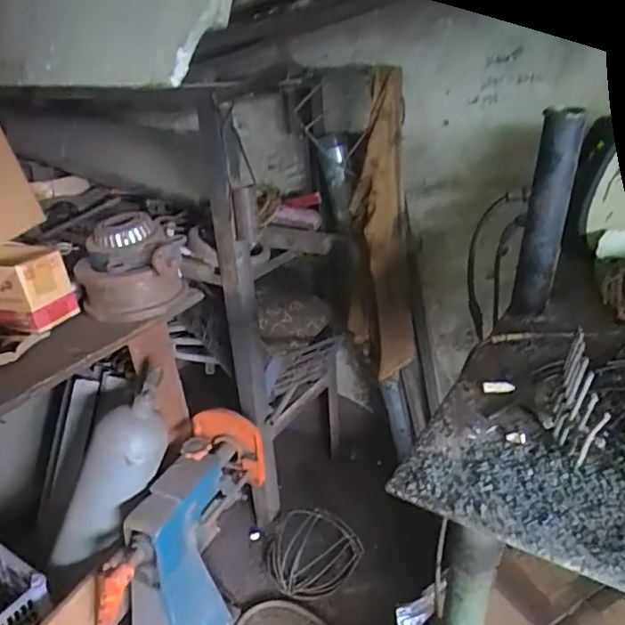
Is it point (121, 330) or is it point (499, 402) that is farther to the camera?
point (121, 330)

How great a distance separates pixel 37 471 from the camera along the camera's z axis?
5.151 feet

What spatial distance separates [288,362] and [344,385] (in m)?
0.353

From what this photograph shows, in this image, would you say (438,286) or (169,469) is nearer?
(169,469)

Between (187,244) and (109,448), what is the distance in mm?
469

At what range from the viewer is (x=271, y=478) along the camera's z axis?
5.259 ft

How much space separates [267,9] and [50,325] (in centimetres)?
78.2

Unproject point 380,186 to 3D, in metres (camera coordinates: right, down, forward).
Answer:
(0.148, -0.274, 1.251)

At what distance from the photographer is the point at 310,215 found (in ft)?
4.898

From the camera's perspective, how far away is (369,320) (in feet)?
4.735

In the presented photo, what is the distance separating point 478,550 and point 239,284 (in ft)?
2.733

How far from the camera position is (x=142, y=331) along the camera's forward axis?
47.40 inches

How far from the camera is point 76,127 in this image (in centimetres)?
163.0

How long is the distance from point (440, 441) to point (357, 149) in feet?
2.711

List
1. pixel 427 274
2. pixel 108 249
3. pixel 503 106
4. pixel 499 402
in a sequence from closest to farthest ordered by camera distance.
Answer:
1. pixel 499 402
2. pixel 108 249
3. pixel 503 106
4. pixel 427 274

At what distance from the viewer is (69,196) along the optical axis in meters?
1.784

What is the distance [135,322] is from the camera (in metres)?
1.202

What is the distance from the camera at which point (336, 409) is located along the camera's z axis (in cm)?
186.2

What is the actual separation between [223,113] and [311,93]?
23.7 cm

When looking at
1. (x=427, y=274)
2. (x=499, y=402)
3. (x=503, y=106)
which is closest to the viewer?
(x=499, y=402)

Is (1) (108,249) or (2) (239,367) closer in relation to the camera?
(1) (108,249)

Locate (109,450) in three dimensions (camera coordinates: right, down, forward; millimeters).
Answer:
(-424, 288, 1198)

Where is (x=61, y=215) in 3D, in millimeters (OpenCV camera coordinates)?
(-766, -295, 1758)
